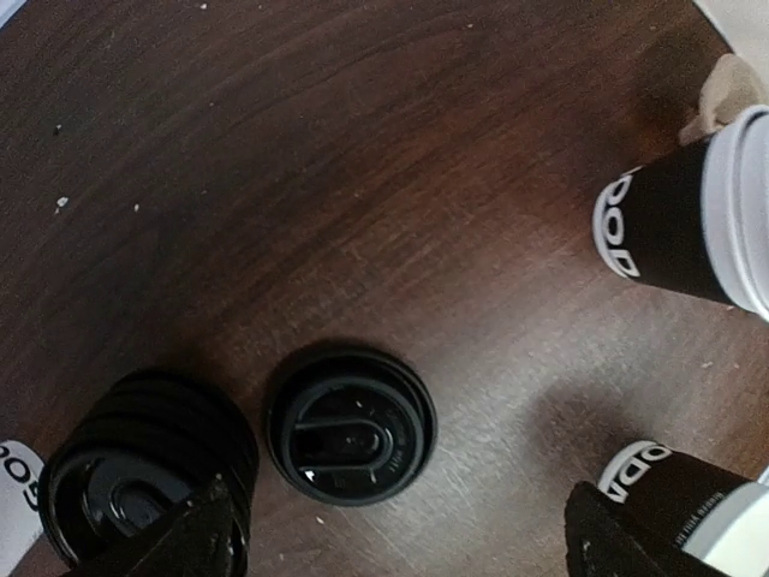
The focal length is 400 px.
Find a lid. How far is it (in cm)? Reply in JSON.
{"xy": [351, 420], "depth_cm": 18.5}
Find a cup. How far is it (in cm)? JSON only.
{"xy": [681, 222], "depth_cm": 13.3}
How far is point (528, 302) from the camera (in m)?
0.21
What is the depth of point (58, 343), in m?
0.18
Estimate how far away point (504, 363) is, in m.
0.21
